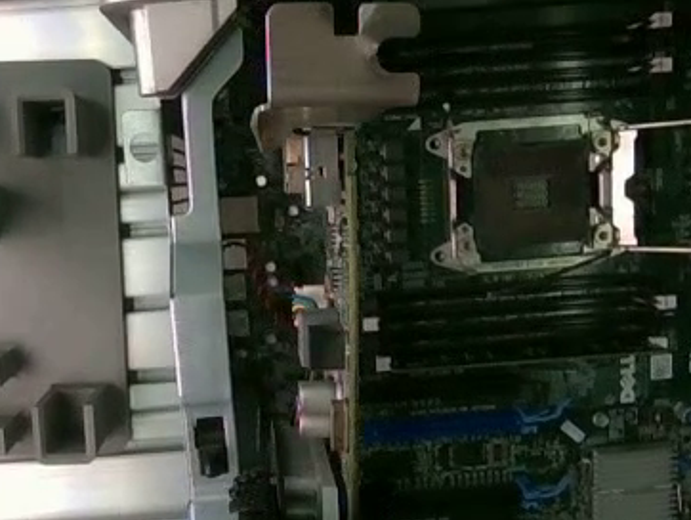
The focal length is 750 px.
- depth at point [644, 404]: 0.409 metres
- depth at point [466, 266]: 0.389 metres
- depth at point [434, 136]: 0.380 metres
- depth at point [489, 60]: 0.379 metres
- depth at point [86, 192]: 0.380 metres
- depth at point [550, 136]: 0.387 metres
